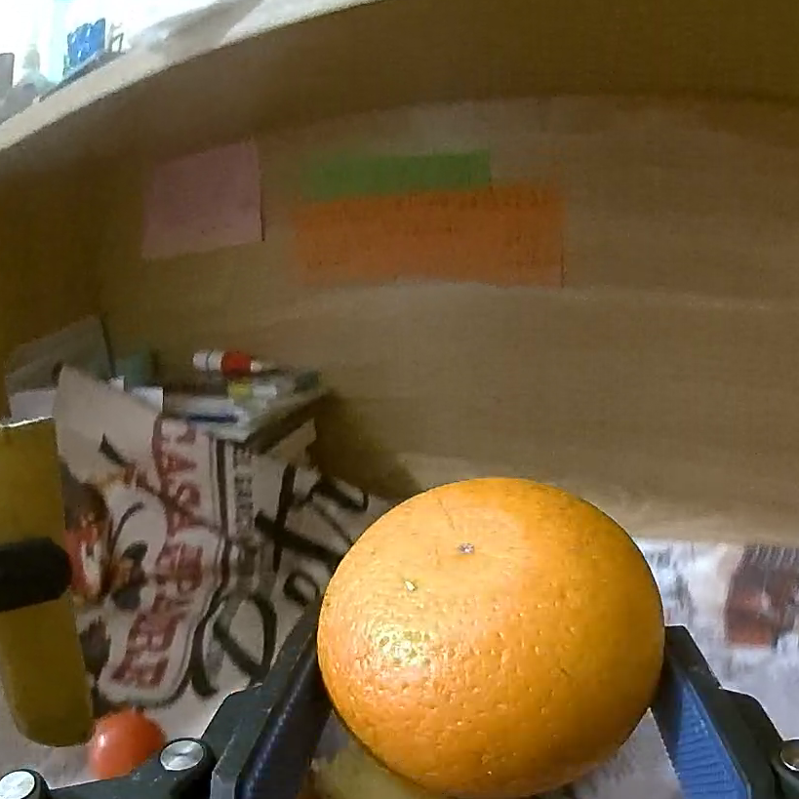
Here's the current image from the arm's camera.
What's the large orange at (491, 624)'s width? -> ~5.8 cm.
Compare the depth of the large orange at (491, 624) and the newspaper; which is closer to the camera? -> The large orange.
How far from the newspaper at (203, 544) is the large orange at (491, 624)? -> ~37.8 cm.
